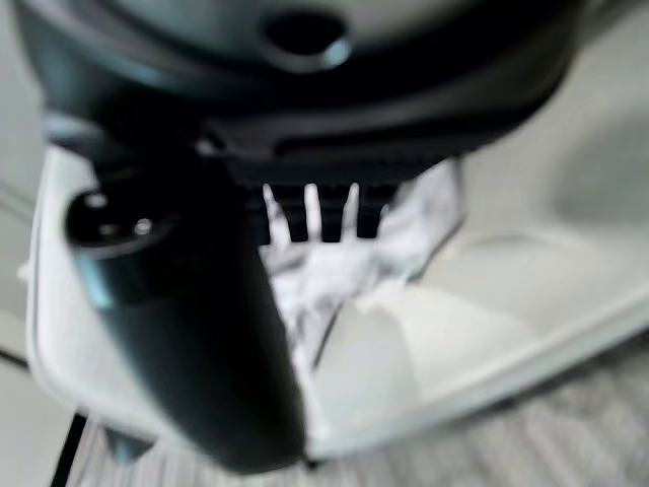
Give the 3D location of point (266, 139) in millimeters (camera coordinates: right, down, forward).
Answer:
(-11, -21, 57)

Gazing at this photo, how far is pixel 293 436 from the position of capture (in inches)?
3.64

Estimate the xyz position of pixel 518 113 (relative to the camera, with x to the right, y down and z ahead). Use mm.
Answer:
(35, -25, 54)

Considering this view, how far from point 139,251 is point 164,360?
0.026 metres

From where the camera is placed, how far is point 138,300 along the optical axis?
59 mm

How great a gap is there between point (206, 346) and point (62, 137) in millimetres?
47

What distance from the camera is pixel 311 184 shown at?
0.252 ft

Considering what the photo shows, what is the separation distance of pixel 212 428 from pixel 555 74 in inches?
4.27

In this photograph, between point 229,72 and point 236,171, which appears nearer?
point 229,72

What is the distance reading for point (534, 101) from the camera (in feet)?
0.178

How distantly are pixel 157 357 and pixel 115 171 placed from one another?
39 millimetres

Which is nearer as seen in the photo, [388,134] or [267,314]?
[388,134]

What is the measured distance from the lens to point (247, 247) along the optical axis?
7.3 centimetres

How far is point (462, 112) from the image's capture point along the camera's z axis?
52 millimetres

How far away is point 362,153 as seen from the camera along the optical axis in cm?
6.1

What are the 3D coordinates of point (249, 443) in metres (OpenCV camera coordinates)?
(-0.020, 0.052, 0.083)

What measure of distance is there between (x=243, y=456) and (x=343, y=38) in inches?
3.92

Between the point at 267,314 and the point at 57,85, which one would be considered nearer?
the point at 57,85

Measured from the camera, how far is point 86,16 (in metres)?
0.041

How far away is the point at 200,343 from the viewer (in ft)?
0.219
